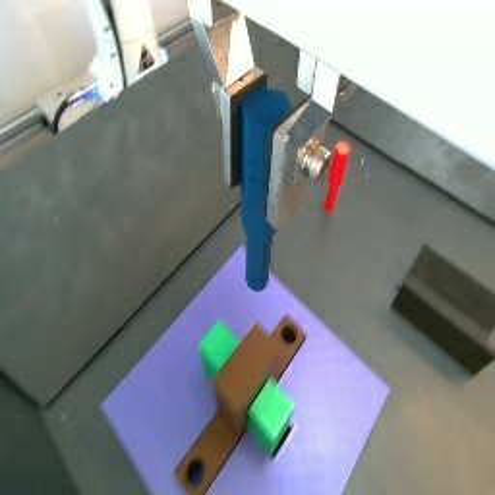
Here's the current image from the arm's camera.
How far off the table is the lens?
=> 39.3 centimeters.
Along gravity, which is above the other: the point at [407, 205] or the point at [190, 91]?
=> The point at [190, 91].
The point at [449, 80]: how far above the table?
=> 36.1 centimeters.
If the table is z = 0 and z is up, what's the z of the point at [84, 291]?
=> 5.4 centimeters.
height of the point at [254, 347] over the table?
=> 13.3 centimeters.
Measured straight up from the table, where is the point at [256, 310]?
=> 5.4 centimeters.
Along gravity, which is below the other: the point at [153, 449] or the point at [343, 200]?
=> The point at [343, 200].
